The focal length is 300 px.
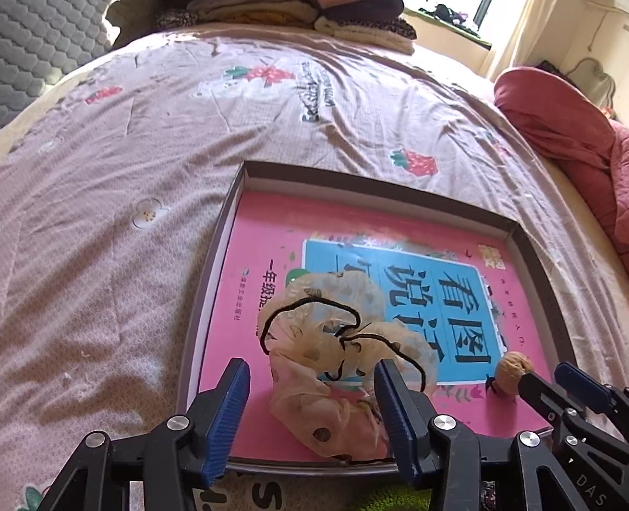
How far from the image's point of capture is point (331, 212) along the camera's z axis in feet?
0.851

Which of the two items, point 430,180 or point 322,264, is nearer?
point 322,264

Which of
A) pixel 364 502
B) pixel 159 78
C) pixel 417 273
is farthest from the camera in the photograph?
pixel 159 78

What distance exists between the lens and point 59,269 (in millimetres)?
164

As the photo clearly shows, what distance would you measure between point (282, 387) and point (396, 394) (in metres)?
0.058

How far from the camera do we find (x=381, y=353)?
5.46 inches

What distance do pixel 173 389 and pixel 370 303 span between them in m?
0.123

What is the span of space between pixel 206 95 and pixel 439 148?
34.3cm

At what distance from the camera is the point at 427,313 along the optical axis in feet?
0.692

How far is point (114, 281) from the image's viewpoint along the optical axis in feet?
0.571

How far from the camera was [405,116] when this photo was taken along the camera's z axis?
0.433 meters

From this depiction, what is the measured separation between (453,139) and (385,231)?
0.963ft

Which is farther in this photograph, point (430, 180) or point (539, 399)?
point (430, 180)

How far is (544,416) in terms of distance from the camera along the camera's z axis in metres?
0.115

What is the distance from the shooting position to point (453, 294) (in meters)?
0.230

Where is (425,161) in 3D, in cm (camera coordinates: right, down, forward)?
(14.6, -12.9, 36.4)

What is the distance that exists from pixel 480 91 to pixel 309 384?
1.043 meters

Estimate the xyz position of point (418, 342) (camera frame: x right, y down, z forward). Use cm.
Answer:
(5.4, 4.4, 14.2)

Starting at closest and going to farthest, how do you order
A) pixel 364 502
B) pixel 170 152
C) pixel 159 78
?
pixel 364 502
pixel 170 152
pixel 159 78

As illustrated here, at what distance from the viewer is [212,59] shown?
1.485 ft

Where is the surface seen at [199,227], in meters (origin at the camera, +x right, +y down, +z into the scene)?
(-0.090, -0.023, 0.222)

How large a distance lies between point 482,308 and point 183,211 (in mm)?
268

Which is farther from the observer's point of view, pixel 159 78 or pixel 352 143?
pixel 159 78
